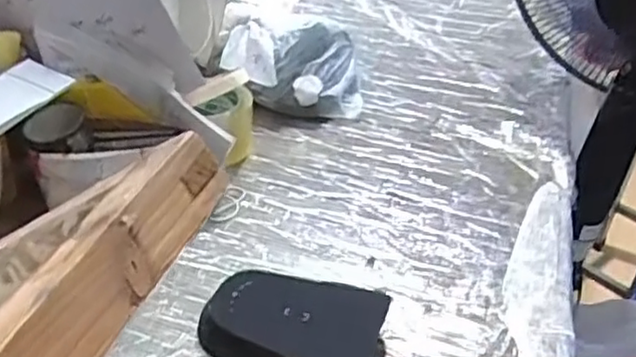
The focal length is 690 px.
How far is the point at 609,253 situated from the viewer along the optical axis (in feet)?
5.71

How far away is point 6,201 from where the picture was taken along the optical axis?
698 mm

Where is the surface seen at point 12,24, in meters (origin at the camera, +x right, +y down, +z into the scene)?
(-0.331, -0.167, 0.724)

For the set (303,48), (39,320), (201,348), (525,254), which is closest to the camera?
(39,320)

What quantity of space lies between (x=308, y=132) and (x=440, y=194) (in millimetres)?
183

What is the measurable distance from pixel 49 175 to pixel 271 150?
0.25m

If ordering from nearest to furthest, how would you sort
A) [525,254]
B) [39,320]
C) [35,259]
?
[39,320], [35,259], [525,254]

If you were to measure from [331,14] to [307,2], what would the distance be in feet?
0.19

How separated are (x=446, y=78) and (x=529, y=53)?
16.0 cm

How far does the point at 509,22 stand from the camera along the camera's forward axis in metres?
1.11

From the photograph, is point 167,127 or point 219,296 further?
point 167,127

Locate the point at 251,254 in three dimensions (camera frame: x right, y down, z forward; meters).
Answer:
(-0.063, 0.072, 0.649)

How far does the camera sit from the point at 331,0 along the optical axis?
1.15 m

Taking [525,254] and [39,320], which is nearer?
[39,320]

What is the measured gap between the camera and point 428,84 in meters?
0.94

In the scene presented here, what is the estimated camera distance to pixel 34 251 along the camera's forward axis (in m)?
0.33

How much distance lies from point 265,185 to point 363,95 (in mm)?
225

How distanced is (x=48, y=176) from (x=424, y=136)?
43.0 centimetres

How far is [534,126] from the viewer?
0.86 meters

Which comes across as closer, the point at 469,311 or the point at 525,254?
the point at 469,311

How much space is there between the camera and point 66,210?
317 millimetres

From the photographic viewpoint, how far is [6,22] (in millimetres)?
727

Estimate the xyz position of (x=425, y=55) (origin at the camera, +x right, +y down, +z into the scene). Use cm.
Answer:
(15.7, -18.1, 100.9)
